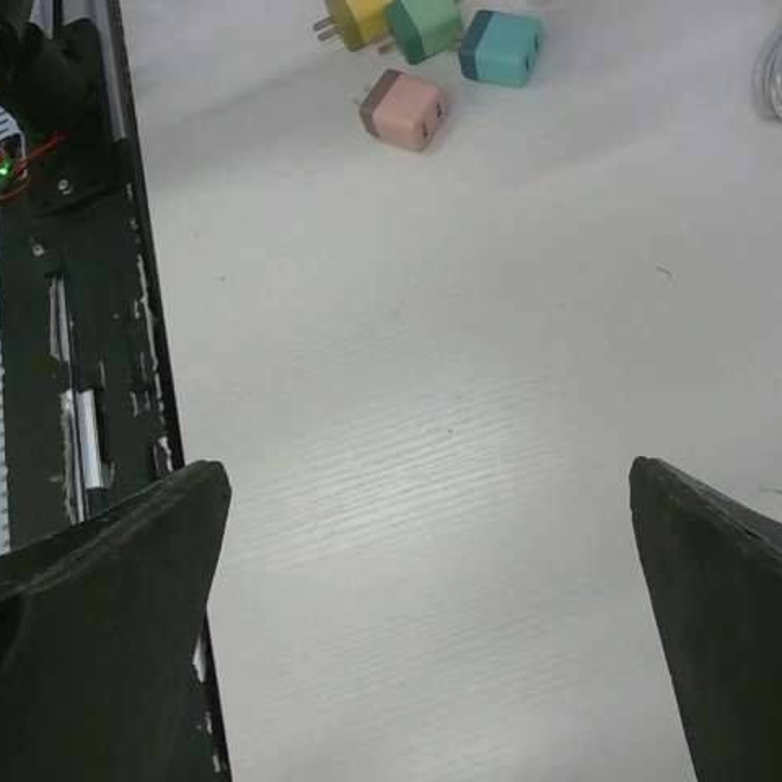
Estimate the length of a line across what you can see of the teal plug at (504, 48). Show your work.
True span: about 5.0 cm
Edge pixels: (462, 42), (538, 54)
Span in pixels = sqrt((538 - 462)^2 + (54 - 42)^2) = 77 px
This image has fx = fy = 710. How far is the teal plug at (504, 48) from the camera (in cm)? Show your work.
Depth = focal length * true span / span in pixels = 710 * 5.0 / 77 = 46.1 cm
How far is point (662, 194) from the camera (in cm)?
42.0
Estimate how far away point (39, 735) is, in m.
0.079
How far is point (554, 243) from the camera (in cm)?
42.5
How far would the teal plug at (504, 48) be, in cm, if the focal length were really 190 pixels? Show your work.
Depth = focal length * true span / span in pixels = 190 * 5.0 / 77 = 12.3 cm
